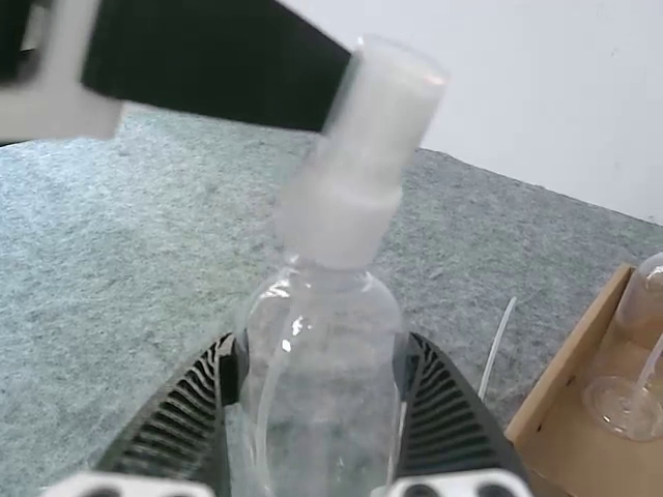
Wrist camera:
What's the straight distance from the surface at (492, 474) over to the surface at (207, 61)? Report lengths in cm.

Approximately 8.5 cm.

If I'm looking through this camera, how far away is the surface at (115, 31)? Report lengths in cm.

Around 7.2 cm.

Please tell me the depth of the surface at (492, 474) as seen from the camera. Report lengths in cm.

Maybe 7.9 cm.

